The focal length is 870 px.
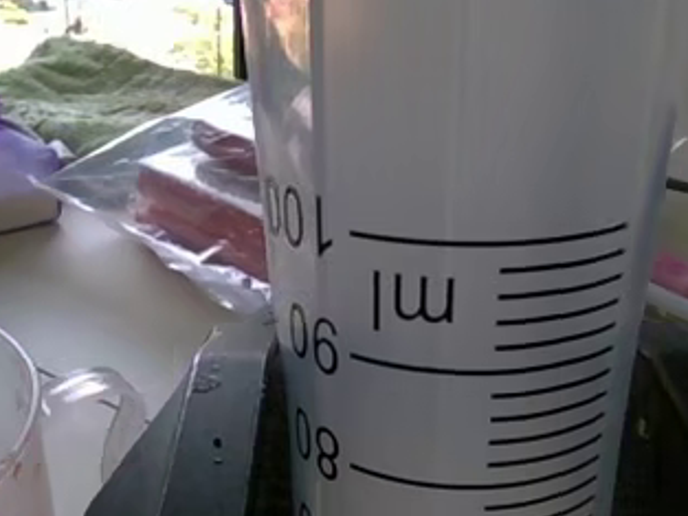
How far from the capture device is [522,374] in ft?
0.22

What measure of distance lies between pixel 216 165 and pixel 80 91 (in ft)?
1.08

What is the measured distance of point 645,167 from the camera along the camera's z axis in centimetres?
6.7

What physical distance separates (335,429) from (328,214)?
0.02 metres

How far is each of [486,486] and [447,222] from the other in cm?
2.3

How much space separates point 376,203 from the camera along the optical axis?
6.5 centimetres

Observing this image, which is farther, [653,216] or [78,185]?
[78,185]

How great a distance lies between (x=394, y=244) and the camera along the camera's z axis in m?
0.07

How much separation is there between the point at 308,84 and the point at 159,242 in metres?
0.37

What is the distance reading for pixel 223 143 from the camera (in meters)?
0.44

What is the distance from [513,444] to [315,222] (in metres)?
0.02

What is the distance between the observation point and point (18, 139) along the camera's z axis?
454mm

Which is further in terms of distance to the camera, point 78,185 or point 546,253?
point 78,185

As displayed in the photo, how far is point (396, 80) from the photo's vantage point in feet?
0.21

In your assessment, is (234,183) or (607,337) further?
(234,183)

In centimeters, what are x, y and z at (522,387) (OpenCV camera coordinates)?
(1.4, 1.0, 6.9)

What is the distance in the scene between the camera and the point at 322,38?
64 mm

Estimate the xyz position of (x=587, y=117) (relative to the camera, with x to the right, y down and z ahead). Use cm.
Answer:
(1.7, -1.0, 6.3)

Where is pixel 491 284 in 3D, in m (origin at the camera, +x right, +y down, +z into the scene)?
(0.011, 0.002, 0.065)

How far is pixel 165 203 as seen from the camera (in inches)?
16.82

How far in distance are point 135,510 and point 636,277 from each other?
4.3 centimetres
